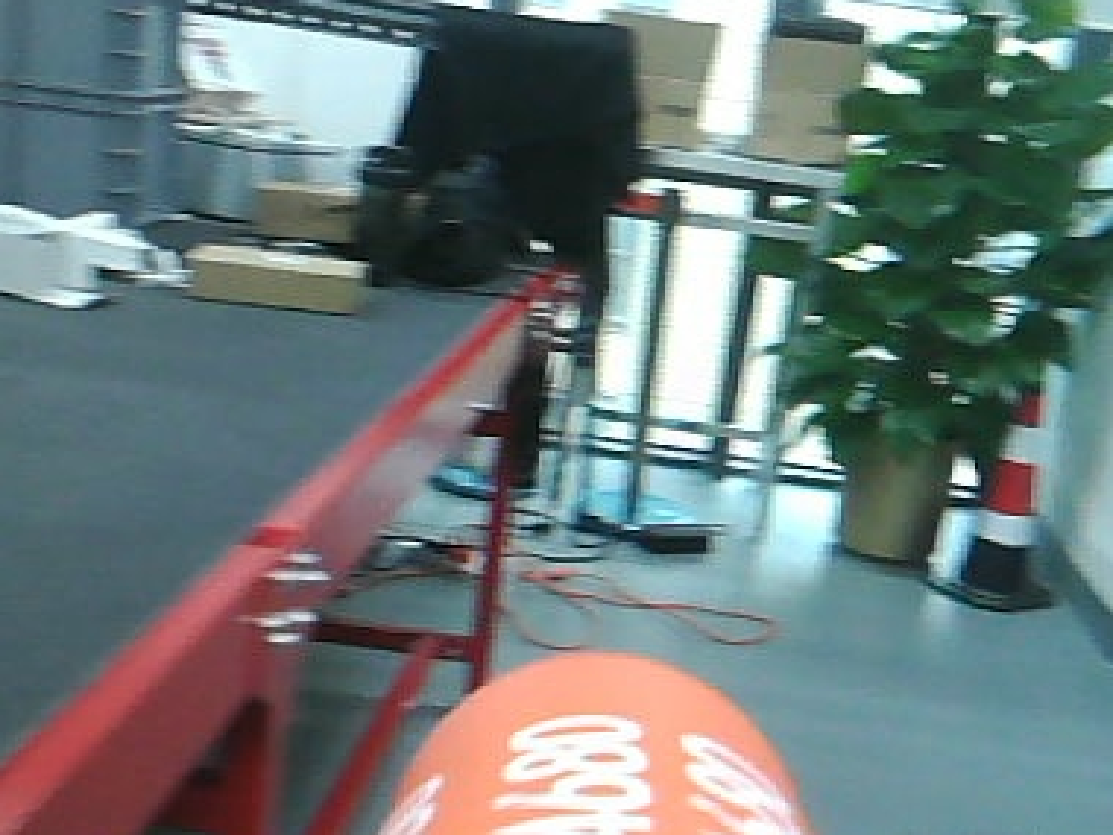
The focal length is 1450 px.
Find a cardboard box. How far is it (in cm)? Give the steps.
Position in the image: (229, 271)
Edges: (190, 269), (365, 287)
Apparent size = √((365 − 190)² + (287 − 269)²) = 176 px
True size ≈ 23.1 cm
Depth = focal length × true size ÷ apparent size = 1450 × 23.1 ÷ 176 = 190.3 cm
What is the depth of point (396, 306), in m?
2.032
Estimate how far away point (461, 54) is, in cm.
241.2
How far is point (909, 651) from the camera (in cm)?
286.8
